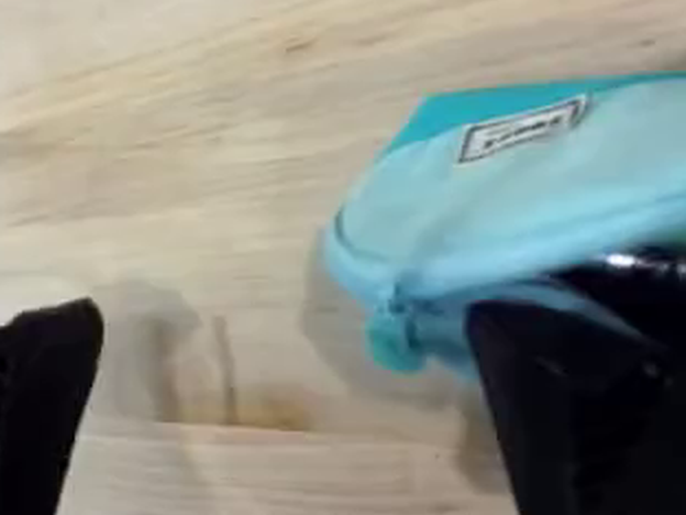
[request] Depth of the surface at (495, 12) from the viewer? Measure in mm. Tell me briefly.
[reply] The depth of the surface at (495, 12) is 265 mm.
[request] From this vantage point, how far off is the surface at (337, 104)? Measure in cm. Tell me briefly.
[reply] The range from the camera to the surface at (337, 104) is 29.4 cm.
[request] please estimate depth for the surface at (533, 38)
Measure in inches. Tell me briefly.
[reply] From the viewpoint of this photo, the surface at (533, 38) is 10.3 in away.
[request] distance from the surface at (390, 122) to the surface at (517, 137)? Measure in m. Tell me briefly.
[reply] As the crow flies, the surface at (390, 122) to the surface at (517, 137) is 0.067 m.
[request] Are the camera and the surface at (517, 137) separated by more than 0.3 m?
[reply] no
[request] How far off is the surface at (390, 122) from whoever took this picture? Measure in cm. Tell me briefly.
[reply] The distance between the lens and the surface at (390, 122) is 28.5 cm.
